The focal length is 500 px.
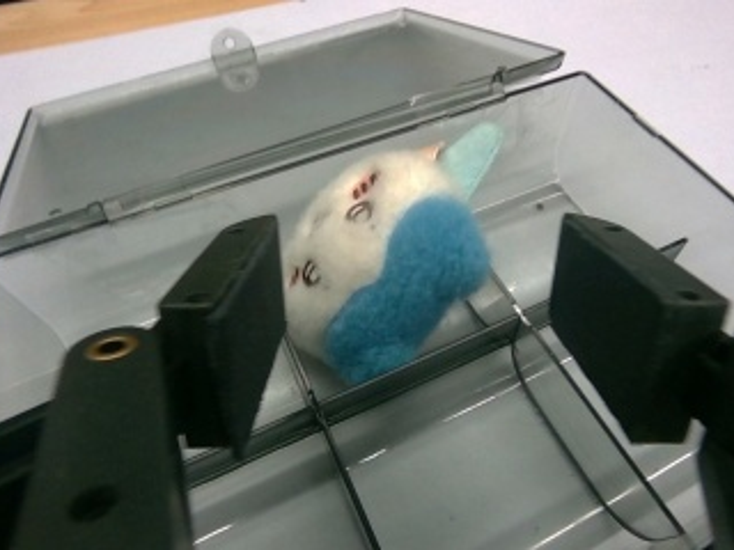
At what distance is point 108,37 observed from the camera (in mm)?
267

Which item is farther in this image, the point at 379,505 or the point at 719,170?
the point at 719,170

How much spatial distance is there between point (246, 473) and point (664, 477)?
0.112 m

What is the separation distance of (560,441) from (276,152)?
11.3 cm

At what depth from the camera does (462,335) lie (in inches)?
5.93

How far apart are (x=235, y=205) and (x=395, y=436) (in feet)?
0.260

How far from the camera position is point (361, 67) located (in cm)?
24.3

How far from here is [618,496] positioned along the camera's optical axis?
12.7cm

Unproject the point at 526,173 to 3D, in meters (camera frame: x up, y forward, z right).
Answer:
(0.039, 0.188, 0.061)

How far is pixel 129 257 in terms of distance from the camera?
142 mm

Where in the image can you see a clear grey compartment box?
(634, 127)

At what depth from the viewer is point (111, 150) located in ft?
0.699

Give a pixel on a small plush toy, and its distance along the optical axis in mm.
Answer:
(393, 264), 122 mm

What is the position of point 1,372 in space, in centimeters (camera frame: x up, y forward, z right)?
(-2.1, 11.0, -7.9)

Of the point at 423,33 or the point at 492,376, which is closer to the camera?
the point at 492,376

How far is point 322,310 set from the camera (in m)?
0.129

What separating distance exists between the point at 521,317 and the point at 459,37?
0.183m

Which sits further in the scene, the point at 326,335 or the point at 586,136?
the point at 586,136

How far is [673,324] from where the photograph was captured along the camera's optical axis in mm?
70
